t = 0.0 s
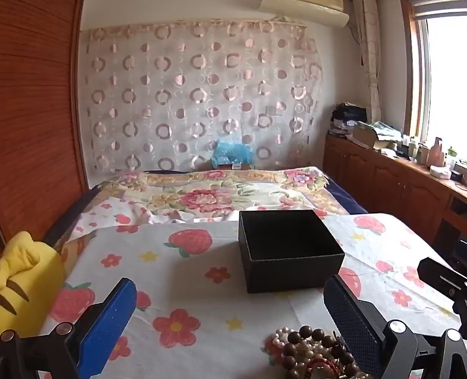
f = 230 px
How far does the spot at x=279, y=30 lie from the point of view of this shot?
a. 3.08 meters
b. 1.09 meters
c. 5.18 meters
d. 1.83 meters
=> d
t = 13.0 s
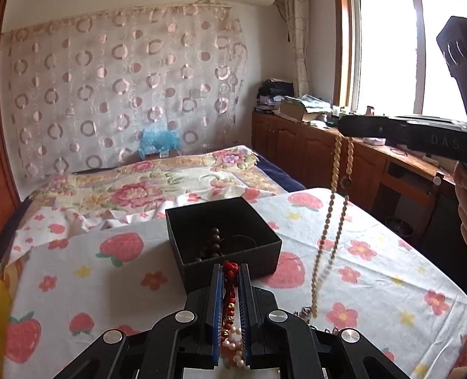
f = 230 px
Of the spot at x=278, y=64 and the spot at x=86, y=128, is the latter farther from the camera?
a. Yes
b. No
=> b
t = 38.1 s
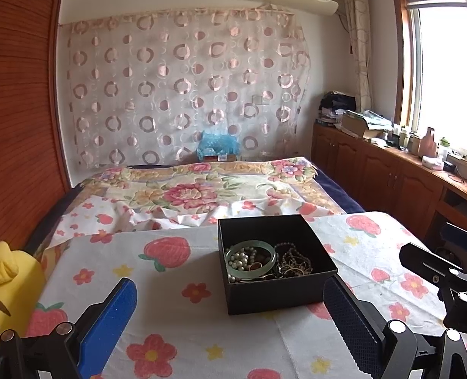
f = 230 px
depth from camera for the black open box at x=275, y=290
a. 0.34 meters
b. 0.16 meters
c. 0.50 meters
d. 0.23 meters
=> d
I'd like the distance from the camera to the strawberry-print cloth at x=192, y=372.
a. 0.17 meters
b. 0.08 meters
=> a
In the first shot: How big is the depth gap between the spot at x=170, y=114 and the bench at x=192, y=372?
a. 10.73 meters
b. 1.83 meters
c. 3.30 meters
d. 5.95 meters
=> b
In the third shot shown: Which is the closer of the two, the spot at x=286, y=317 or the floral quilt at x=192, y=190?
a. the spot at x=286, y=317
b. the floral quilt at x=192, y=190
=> a
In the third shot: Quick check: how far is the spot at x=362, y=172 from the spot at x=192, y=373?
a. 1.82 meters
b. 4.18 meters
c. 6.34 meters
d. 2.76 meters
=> a
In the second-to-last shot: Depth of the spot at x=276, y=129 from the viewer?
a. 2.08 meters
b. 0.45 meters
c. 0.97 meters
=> a
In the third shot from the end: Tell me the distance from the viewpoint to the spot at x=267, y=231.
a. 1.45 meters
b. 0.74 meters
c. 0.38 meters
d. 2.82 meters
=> c
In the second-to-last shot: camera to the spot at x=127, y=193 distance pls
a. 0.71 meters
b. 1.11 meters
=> b
